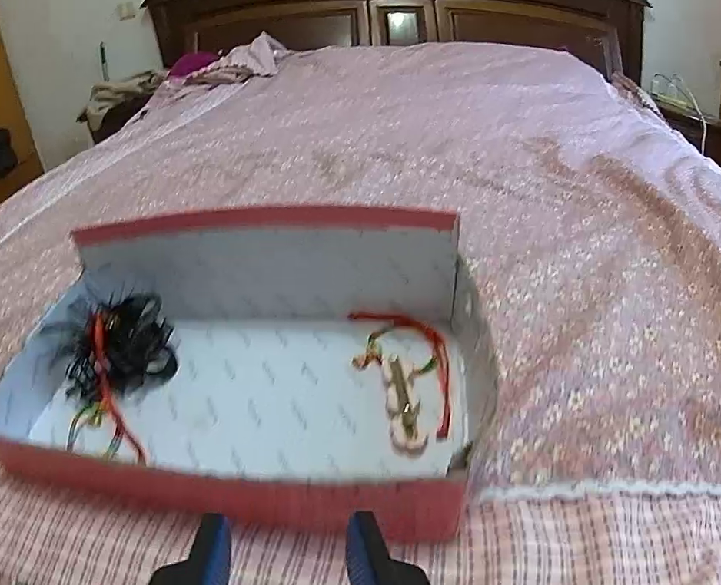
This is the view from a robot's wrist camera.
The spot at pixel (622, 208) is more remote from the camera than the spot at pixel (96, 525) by 278mm.
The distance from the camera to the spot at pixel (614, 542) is 170mm.
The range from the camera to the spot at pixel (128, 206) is 564mm.
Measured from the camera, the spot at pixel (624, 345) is 279mm away.
